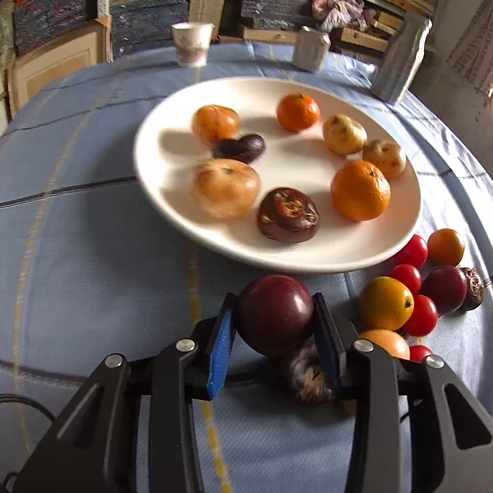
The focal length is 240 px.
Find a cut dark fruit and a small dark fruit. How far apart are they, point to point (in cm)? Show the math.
Cut dark fruit: pixel (289, 215), depth ≈ 14.9 cm
Small dark fruit: pixel (240, 148), depth ≈ 16.5 cm
Offset across the image ≈ 6.1 cm
Depth offset = 16.5 - 14.9 = 1.6 cm
Straight-line distance = sqrt(offset across the image^2 + depth offset^2) = sqrt(6.1^2 + 1.6^2) = 6.3 cm
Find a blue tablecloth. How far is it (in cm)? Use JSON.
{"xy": [80, 257], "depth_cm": 13.8}
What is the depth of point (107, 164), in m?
0.187
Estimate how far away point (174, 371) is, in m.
0.064
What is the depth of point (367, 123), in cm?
24.7
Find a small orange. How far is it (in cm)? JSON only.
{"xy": [445, 248], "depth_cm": 17.3}
